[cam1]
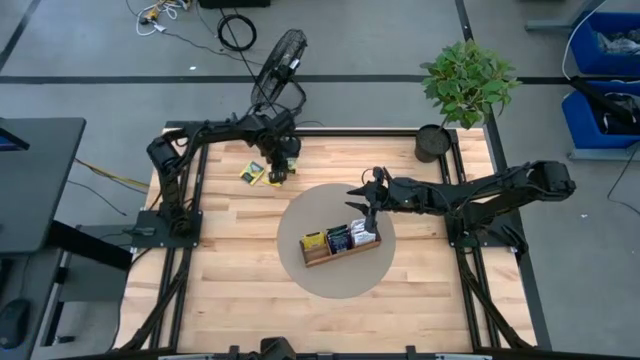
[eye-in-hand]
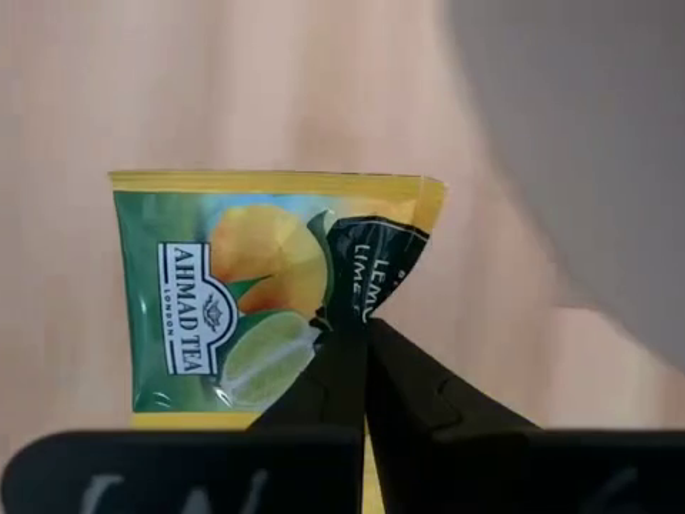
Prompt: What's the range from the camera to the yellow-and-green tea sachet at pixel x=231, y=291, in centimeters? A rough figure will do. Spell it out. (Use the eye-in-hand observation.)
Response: Ten centimetres

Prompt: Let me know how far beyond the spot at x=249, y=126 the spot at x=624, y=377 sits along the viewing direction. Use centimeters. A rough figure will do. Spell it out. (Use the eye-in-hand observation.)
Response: Three centimetres

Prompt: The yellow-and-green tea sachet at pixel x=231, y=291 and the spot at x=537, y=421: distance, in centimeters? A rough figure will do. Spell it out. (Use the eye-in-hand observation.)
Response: Twelve centimetres

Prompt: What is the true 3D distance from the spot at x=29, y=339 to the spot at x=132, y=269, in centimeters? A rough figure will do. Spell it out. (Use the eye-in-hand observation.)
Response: Five centimetres

